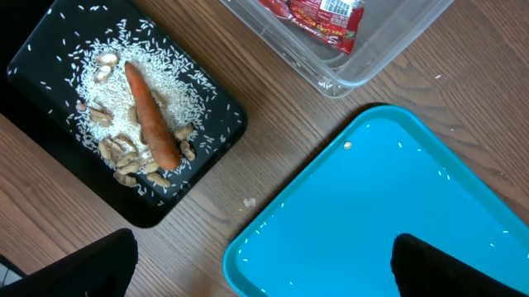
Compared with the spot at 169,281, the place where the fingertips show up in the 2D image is higher.
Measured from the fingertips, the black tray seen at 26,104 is 0.376 m away.
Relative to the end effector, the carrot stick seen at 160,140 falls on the left.
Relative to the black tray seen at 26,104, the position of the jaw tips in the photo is lower.
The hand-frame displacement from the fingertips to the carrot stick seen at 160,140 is 0.117 m left, 0.051 m down and 0.202 m forward.
